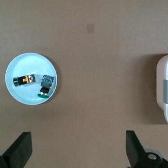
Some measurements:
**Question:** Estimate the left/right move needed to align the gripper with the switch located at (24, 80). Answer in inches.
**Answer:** 8.5 inches to the left.

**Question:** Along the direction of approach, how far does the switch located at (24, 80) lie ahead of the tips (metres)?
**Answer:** About 0.392 metres.

